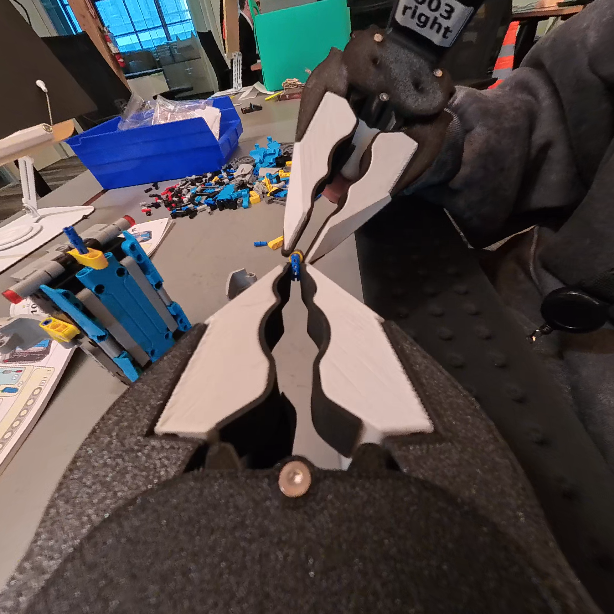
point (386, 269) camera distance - 25.4 centimeters
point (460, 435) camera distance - 6.5 centimeters
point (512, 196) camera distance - 28.0 centimeters
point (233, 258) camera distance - 33.7 centimeters
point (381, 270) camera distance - 25.5 centimeters
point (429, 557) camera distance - 4.5 centimeters
